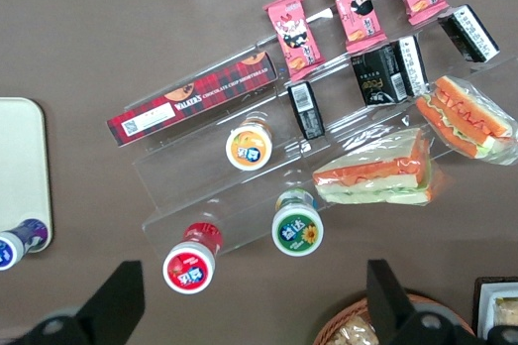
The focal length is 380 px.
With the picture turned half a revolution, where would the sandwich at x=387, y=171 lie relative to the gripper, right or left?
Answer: left
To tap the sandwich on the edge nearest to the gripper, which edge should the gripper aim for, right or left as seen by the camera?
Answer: left
